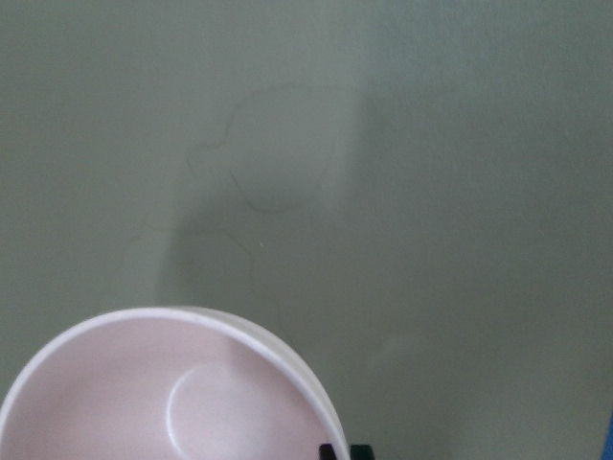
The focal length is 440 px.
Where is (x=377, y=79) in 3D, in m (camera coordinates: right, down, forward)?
(0.040, -0.083, 0.247)

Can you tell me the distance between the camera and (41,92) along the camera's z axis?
0.928 ft

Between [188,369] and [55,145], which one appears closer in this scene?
[188,369]

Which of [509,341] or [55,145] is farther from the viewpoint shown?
[55,145]

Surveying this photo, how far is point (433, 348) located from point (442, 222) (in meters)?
0.069

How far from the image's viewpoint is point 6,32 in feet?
0.945

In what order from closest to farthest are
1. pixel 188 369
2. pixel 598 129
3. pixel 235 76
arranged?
1. pixel 188 369
2. pixel 598 129
3. pixel 235 76

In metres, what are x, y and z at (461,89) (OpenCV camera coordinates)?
(0.084, -0.075, 0.239)

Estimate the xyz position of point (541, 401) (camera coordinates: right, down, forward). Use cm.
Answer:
(12.3, 9.1, 23.1)

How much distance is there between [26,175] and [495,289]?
294 millimetres

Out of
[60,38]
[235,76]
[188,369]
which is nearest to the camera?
[188,369]

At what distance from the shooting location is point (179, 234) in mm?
266

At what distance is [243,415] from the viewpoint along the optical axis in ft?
0.677

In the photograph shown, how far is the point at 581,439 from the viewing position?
0.228 m

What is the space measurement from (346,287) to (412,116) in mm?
101

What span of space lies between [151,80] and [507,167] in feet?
0.695

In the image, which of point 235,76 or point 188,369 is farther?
point 235,76

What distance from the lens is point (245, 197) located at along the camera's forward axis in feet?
0.849

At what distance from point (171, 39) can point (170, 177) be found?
0.274 ft

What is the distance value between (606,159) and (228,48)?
0.215 meters

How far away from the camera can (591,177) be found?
227 mm

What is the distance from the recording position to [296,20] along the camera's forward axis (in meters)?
0.255

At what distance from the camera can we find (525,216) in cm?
23.3
